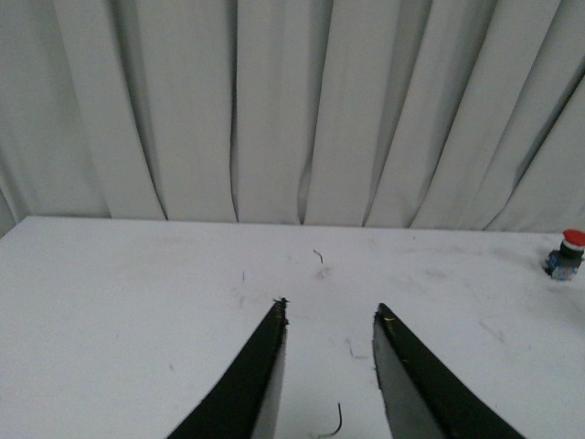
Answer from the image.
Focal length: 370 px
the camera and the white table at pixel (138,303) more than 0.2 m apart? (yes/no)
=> yes
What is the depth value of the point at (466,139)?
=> about 0.528 m
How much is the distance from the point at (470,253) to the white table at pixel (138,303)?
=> about 0.523 m
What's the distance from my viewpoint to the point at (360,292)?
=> about 0.522 m
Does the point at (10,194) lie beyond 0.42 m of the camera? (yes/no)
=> yes
